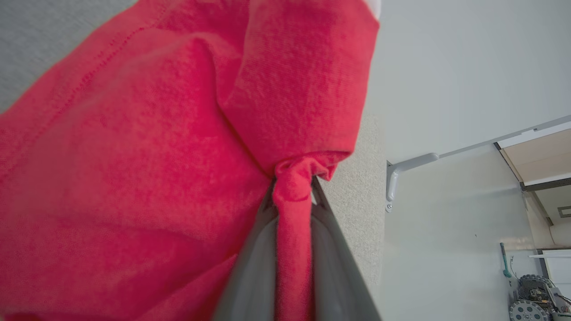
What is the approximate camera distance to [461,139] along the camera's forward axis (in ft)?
2.189

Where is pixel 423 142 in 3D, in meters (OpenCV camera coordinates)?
(0.458, -0.054, 0.722)

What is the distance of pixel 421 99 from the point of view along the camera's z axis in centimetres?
60.3

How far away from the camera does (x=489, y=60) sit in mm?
475

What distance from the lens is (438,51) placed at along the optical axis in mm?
496

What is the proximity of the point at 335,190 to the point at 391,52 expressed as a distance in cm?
47.3

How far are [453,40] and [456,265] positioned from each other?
47.41 inches

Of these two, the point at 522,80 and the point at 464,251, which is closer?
the point at 522,80

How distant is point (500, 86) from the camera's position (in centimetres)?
51.1

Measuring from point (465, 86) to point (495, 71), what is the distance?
0.065 meters

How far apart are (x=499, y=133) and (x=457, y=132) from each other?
105mm

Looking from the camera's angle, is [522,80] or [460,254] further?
[460,254]

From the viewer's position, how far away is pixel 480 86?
0.527 metres

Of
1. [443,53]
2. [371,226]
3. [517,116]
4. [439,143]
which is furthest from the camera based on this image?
[439,143]

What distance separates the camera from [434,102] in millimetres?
598

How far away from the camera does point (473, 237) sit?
1383mm

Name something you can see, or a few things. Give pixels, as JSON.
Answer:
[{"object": "fabric", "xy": [134, 178]}]

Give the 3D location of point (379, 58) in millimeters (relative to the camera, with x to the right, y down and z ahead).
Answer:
(237, -254, 548)
